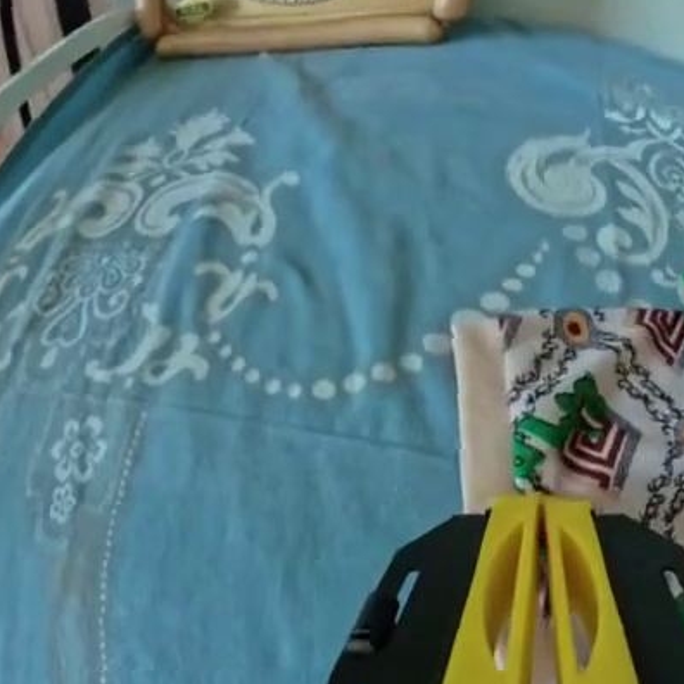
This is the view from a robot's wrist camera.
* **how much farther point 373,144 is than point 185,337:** 9.9 centimeters
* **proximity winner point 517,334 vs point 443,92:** Point 517,334
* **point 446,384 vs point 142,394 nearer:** Point 446,384
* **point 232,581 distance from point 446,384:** 15.1 centimeters
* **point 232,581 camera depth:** 22.3 centimeters
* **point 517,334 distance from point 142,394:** 22.8 centimeters
